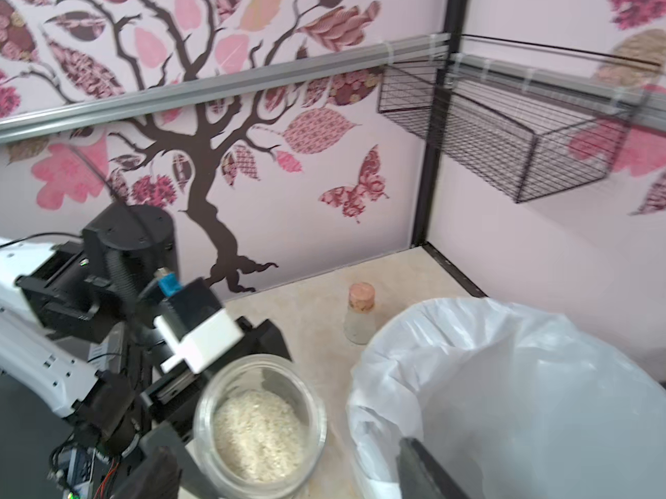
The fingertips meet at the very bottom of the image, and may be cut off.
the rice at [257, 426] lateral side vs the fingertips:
left
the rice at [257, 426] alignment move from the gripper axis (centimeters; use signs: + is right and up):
[-2.0, -8.4]
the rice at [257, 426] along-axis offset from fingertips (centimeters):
8.2
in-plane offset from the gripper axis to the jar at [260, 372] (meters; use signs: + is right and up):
[-0.019, -0.067]
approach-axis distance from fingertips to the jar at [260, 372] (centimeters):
10.6
